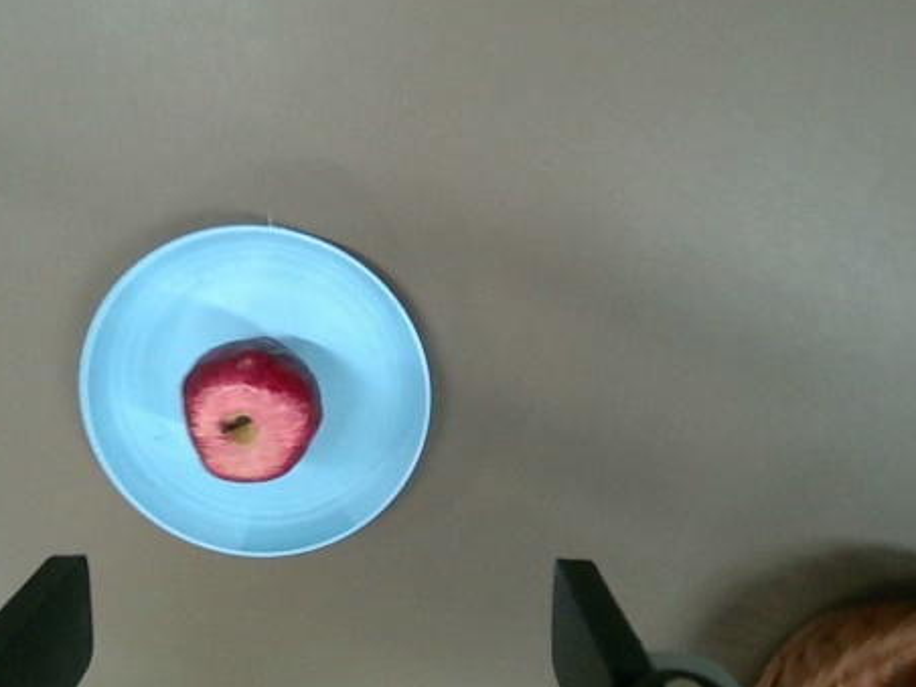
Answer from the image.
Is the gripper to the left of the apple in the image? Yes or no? No
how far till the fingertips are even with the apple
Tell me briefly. Looks like 8.6 inches.
